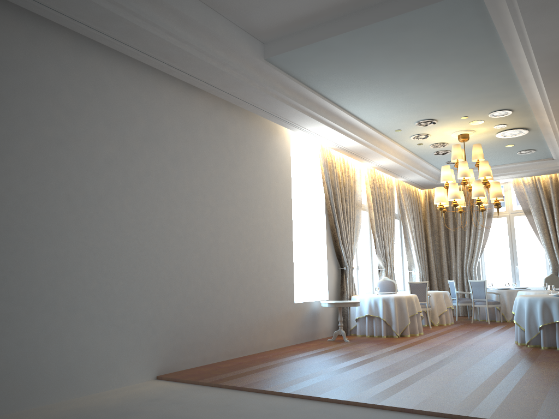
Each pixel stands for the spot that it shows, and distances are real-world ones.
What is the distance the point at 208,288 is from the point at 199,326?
579 mm

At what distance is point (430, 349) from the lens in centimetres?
811

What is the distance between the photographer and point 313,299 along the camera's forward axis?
416 inches

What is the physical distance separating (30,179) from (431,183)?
39.8 ft

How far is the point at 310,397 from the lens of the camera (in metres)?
5.02

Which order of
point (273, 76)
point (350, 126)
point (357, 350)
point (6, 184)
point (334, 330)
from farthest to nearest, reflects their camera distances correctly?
point (334, 330) → point (350, 126) → point (357, 350) → point (273, 76) → point (6, 184)

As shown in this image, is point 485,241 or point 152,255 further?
point 485,241

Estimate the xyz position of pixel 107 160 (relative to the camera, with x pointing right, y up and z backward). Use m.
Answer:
(-2.12, 0.60, -5.98)

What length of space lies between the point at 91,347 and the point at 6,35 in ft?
11.5

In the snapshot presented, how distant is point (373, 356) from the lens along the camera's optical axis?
7.50 m

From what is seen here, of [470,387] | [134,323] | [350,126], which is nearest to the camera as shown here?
[470,387]

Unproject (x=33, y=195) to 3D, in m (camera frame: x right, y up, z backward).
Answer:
(-2.61, 0.15, -5.15)

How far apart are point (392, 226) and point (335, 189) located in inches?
130

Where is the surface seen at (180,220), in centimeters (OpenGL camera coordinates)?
(-141, -16, -693)

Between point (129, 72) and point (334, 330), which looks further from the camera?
point (334, 330)

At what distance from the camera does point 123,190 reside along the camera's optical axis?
613 centimetres

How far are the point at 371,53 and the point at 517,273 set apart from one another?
1053 cm

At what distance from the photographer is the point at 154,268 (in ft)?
21.1

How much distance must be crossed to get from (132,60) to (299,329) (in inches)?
222

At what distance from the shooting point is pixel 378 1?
595 centimetres

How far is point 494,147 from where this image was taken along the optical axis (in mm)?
11839

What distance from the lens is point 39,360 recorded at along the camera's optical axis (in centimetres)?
502

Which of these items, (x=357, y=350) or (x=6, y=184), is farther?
(x=357, y=350)
